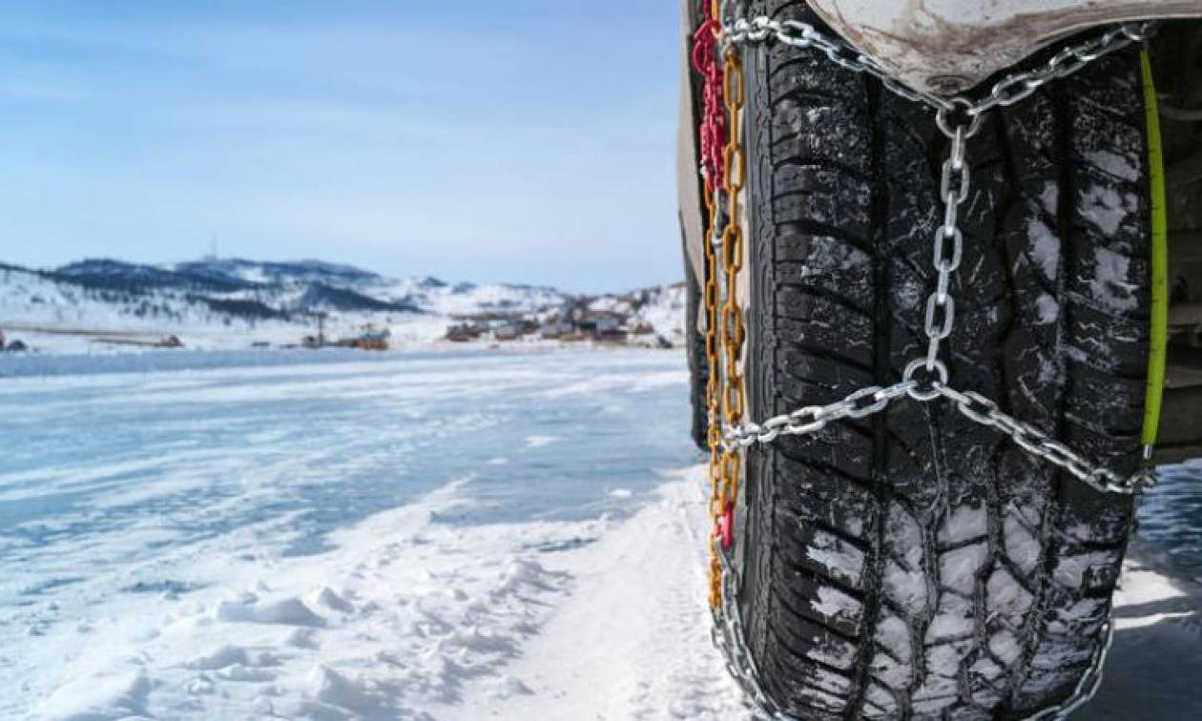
Let me know the depth of the green tensioner strap. [metres]
Answer:
0.647 m
